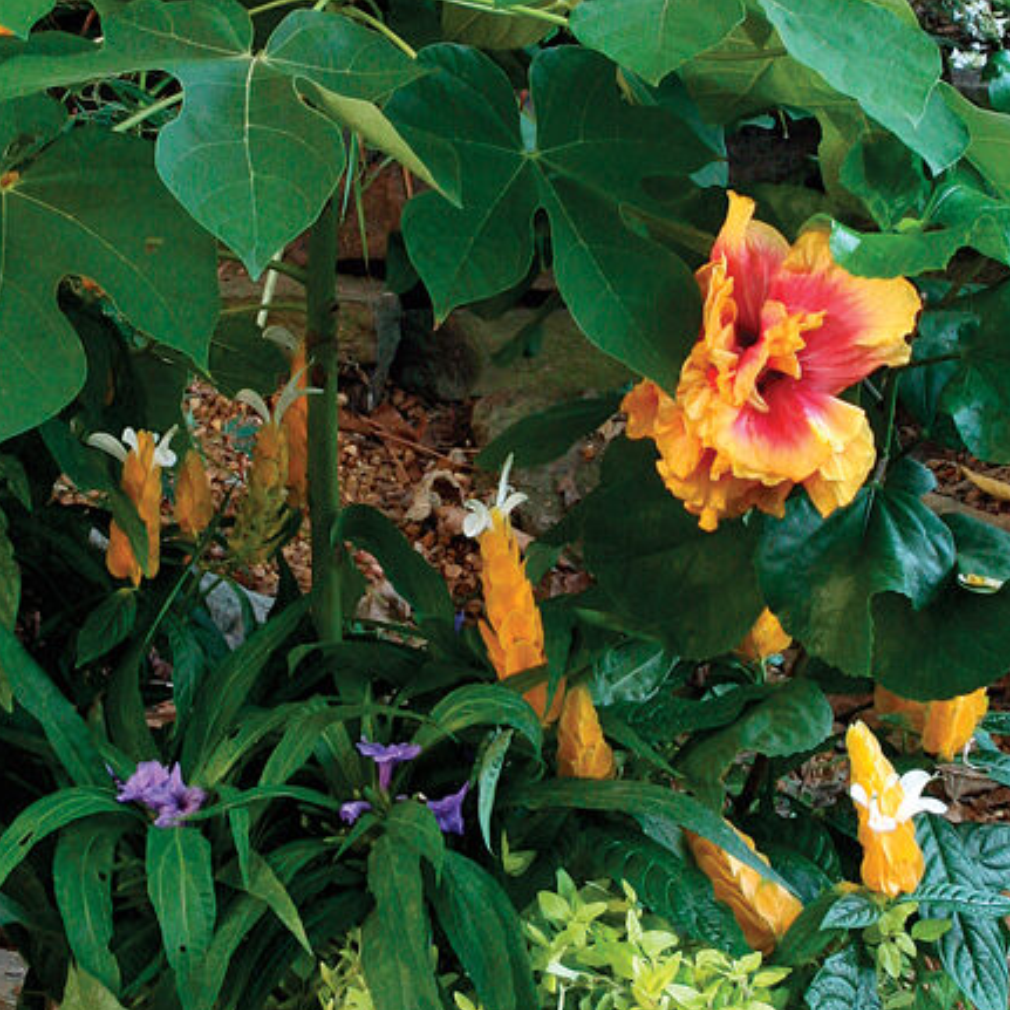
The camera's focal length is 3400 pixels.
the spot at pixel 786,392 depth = 5 ft
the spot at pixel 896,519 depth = 6 ft
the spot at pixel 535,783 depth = 6 ft
